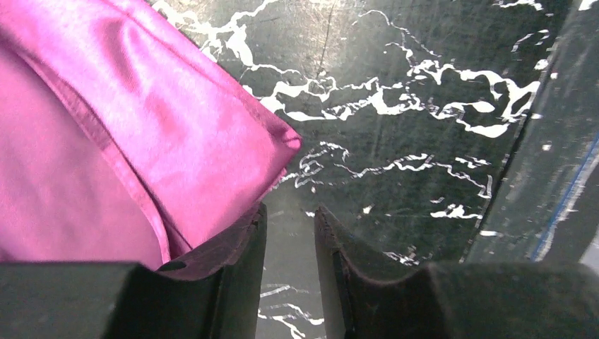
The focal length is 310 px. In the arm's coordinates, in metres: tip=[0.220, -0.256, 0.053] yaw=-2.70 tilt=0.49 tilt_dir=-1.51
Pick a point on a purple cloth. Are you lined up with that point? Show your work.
Purple cloth: at (146, 150)
Spot straight below the gripper: (277, 177)
Offset right in the picture ~ -0.071 m
Offset up in the picture ~ 0.021 m
Picture right, in the arm's axes = (cos(yaw), sin(yaw)) = (cos(-2.70), sin(-2.70)) = (-0.904, -0.427)
Picture up, in the arm's axes = (-sin(yaw), cos(yaw)) = (0.427, -0.904)
Move = offset right * picture right + offset up * picture up = -0.071 * (-0.904, -0.427) + 0.021 * (0.427, -0.904) = (0.073, 0.011) m
New position = tip + move = (0.220, -0.256) + (0.073, 0.011) = (0.293, -0.245) m
Length of the move = sqrt(0.073**2 + 0.011**2) = 0.074 m
Lined up (within 0.02 m)? 0.074 >= 0.02, so no
